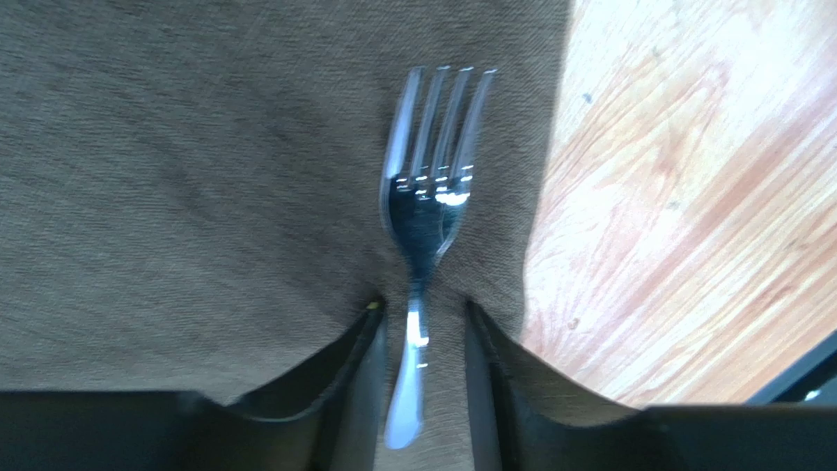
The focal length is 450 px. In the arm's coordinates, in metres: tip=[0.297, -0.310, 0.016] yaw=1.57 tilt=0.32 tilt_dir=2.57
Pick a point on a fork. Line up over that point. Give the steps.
Fork: pixel (425, 183)
Where the gripper would land: (423, 303)
Gap right in the image ≈ 0.001 m
Gap up in the image ≈ 0.045 m
Image right, in the arm's axes = (cos(yaw), sin(yaw)) = (cos(1.57), sin(1.57)) = (0.001, 1.000)
Image up, in the arm's axes = (-sin(yaw), cos(yaw)) = (-1.000, 0.001)
Move = gap right × image right + gap up × image up = 0.001 × (0.001, 1.000) + 0.045 × (-1.000, 0.001) = (-0.045, 0.001) m
Target = tip + move = (0.297, -0.310) + (-0.045, 0.001) = (0.252, -0.309) m
Distance to move = √((-0.045)² + 0.001²) = 0.045 m
Lined up before the move (within 0.02 m)? 0.045 ≥ 0.02, so no
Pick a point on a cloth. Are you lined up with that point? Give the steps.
Cloth: pixel (187, 253)
Where the gripper would land: (423, 303)
Gap right in the image ≈ -0.067 m
Gap up in the image ≈ 0.029 m
Image right, in the arm's axes = (cos(yaw), sin(yaw)) = (cos(1.57), sin(1.57)) = (0.001, 1.000)
Image up, in the arm's axes = (-sin(yaw), cos(yaw)) = (-1.000, 0.001)
Move = gap right × image right + gap up × image up = -0.067 × (0.001, 1.000) + 0.029 × (-1.000, 0.001) = (-0.029, -0.067) m
Target = tip + move = (0.297, -0.310) + (-0.029, -0.067) = (0.268, -0.377) m
Distance to move = √((-0.029)² + (-0.067)²) = 0.073 m
Lined up (within 0.02 m)? 0.073 ≥ 0.02, so no
